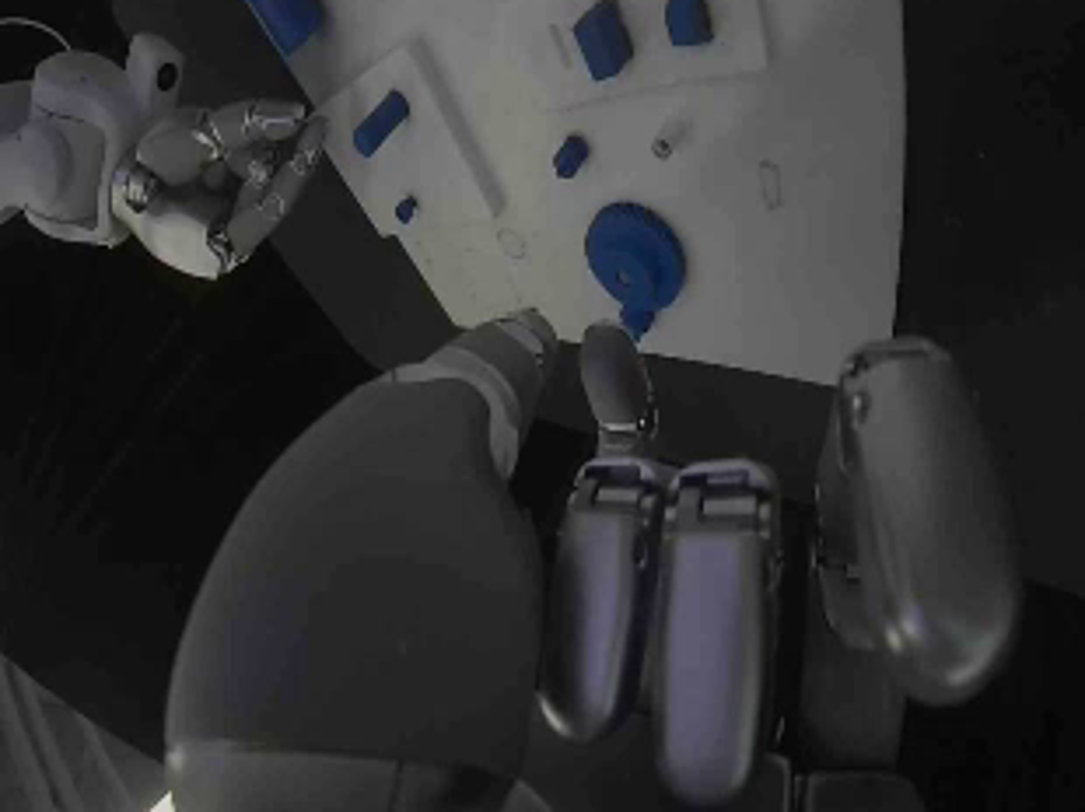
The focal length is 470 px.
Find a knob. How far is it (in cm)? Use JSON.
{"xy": [628, 246], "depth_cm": 25.0}
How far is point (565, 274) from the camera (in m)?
0.322
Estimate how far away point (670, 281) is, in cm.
26.0
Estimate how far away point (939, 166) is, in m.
0.140
